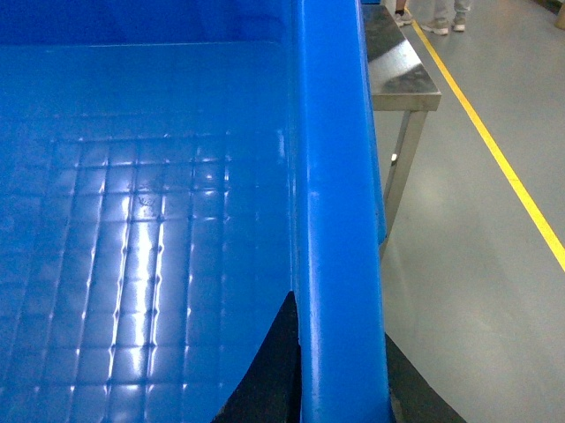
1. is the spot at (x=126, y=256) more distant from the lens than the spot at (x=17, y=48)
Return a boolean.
false
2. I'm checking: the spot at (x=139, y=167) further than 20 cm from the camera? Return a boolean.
true
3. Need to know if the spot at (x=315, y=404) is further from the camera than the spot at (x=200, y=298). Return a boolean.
false
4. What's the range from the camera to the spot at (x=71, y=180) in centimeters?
25.1
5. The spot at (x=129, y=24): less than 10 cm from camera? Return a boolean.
false
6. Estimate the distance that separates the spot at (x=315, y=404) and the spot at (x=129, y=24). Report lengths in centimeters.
31.1
